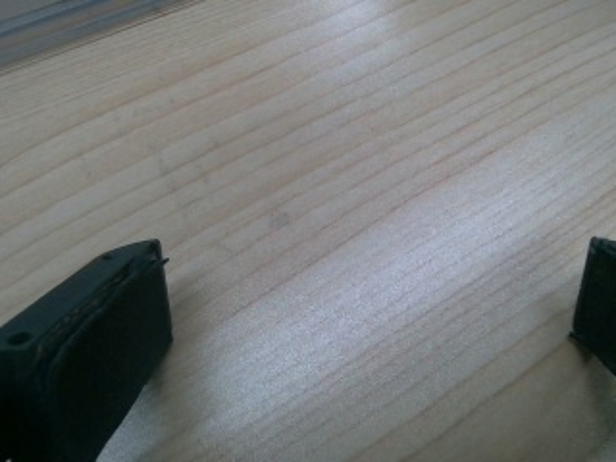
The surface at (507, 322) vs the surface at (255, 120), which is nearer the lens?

The surface at (507, 322).

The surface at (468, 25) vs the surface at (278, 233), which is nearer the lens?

The surface at (278, 233).

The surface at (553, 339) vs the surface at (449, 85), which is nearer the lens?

The surface at (553, 339).

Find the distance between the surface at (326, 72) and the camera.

Roughly 13.4 centimetres.

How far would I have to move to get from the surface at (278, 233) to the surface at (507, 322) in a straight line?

Roughly 6.0 centimetres.

